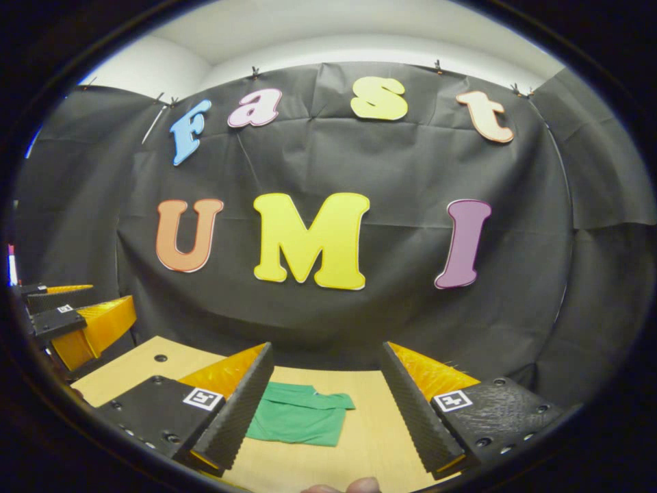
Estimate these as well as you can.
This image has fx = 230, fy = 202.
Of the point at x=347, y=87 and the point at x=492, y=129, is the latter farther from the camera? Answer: Nope.
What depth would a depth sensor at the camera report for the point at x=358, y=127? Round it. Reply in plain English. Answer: Along the camera's viewing axis, the point at x=358, y=127 is 67 cm out.
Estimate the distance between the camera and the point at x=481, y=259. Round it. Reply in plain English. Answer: The distance from the camera to the point at x=481, y=259 is 57 cm.
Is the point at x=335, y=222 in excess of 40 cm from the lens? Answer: Yep.
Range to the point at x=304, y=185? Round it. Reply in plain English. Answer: Along the camera's viewing axis, the point at x=304, y=185 is 67 cm out.
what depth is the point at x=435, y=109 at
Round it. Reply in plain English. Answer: The camera is separated from the point at x=435, y=109 by 63 cm.
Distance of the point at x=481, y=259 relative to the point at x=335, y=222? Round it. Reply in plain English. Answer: distance from the point at x=335, y=222 to the point at x=481, y=259 is roughly 49 cm
